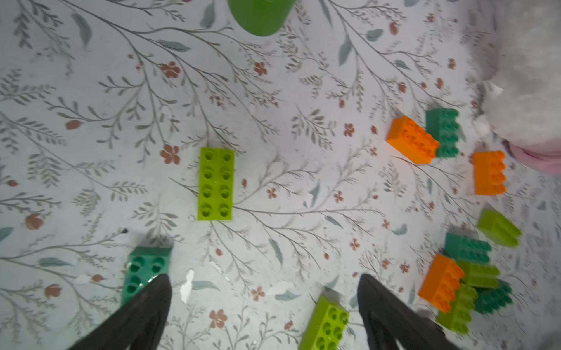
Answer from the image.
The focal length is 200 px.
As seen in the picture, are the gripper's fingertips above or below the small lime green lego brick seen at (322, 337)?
above
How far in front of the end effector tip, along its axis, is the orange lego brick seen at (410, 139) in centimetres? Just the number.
18
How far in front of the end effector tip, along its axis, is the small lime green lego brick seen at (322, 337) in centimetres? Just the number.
6
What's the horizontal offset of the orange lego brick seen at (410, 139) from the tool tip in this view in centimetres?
right 18
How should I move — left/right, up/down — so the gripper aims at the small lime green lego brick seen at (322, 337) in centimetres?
right 6; down 16
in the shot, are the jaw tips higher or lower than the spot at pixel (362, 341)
higher
